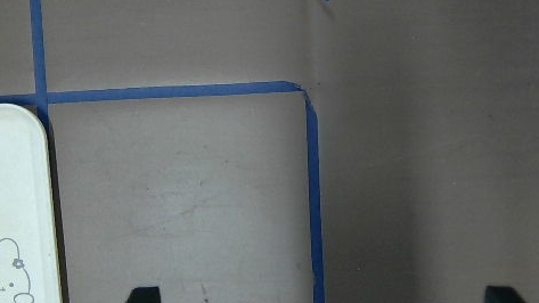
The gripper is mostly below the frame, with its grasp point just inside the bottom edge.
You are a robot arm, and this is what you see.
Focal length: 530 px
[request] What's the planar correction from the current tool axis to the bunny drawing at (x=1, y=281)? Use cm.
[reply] Go 27.4 cm left and 13.6 cm down.
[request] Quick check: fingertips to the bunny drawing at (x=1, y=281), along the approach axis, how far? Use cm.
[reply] 30.3 cm along the approach axis.
